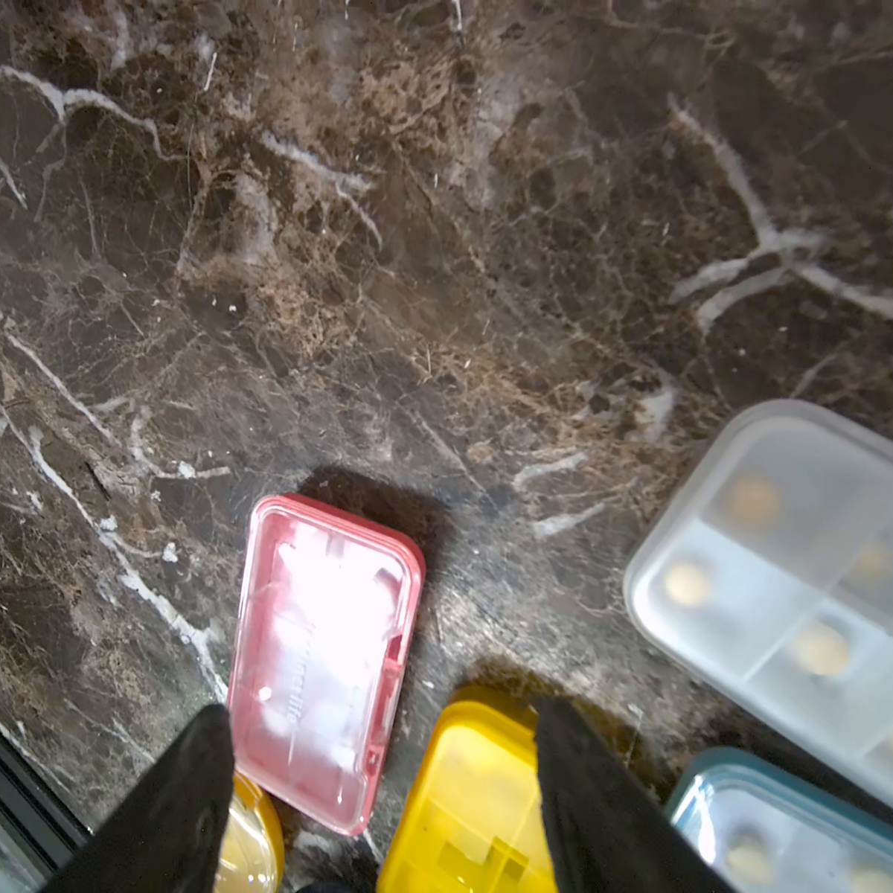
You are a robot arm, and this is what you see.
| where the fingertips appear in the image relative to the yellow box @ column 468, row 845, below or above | above |
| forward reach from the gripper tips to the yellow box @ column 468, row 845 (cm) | 3 |
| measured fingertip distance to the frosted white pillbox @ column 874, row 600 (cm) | 12 |
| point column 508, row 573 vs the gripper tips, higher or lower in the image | higher |
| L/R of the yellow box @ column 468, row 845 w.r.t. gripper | right |
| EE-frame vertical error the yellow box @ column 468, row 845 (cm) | down 10 |
